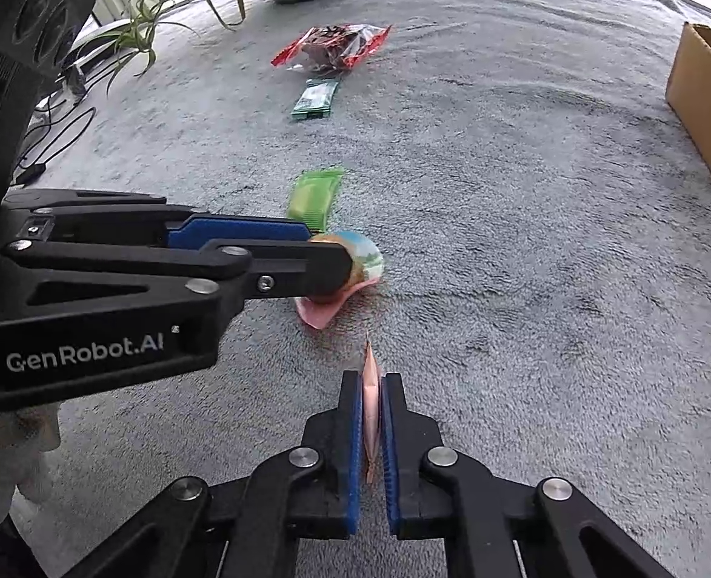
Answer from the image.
distance camera the spot at pixel (371,392)
Use m. Roughly is fine. Tell me briefly. -> 0.12 m.
What is the Euclidean distance between the spot at pixel (371,392) and the spot at pixel (290,487) in m? Roughly is fine. Tell me briefly. -> That's roughly 0.05 m.
Is the spot at pixel (290,459) farther from the camera than the spot at pixel (535,398), or is it the other way around? Tell me briefly. -> The more distant is the spot at pixel (535,398).
what is distance of the spot at pixel (393,497) to the camera
Use m. Roughly is fine. Tell me briefly. -> Estimated at 0.07 m.
ok so the spot at pixel (326,13) and the spot at pixel (402,517), which one is further away from the camera in this shot
Tell me briefly. -> The spot at pixel (326,13), it's more distant.
Estimate the camera's range to the spot at pixel (290,487). Use m. Roughly is fine. Tell me briefly. -> Depth: 0.07 m.
Now find how far the spot at pixel (535,398) is from the spot at pixel (402,517). Use m. Roughly is fine. Tell me briefly. -> It's about 0.07 m.
